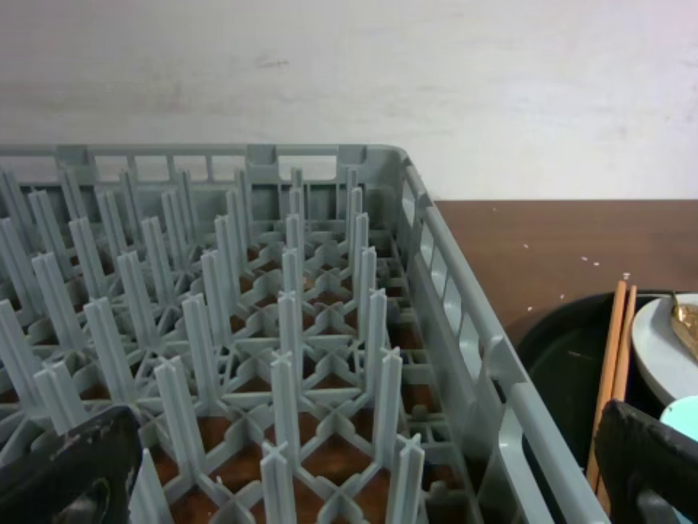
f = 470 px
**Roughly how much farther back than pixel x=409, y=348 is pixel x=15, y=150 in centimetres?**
12.1

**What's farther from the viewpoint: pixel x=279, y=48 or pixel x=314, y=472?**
pixel x=279, y=48

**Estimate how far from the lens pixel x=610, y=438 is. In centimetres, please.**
8.8

